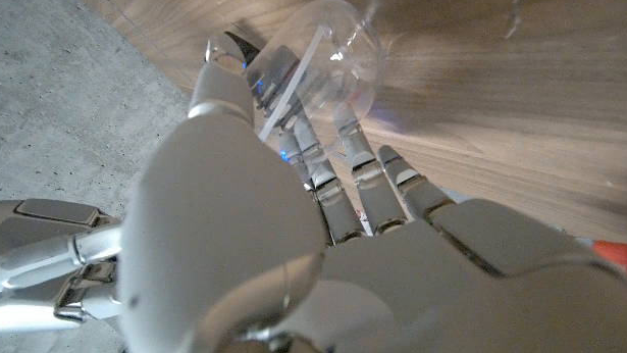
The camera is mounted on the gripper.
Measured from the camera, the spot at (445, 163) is 0.20m away.
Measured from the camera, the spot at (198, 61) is 0.39m away.
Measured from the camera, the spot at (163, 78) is 0.69m away.
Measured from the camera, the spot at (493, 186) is 0.19m away.
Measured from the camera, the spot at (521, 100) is 0.12m away.
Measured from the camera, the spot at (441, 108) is 0.16m away.
